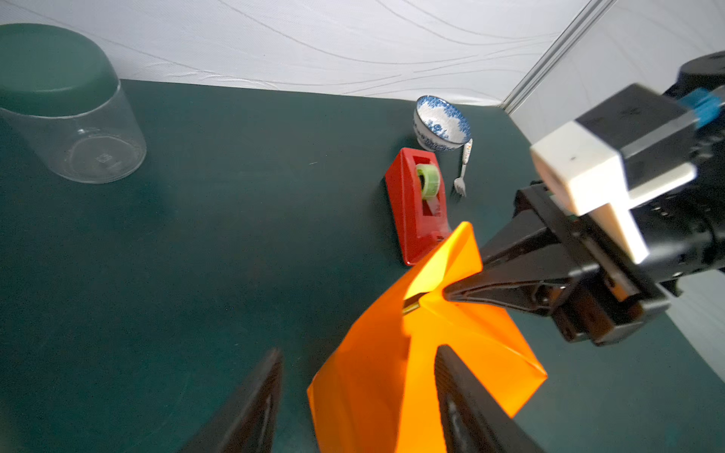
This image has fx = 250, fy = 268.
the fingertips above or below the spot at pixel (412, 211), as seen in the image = below
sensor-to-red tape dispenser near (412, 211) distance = 34.6 centimetres
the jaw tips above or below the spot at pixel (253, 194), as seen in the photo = below
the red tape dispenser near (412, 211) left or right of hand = right
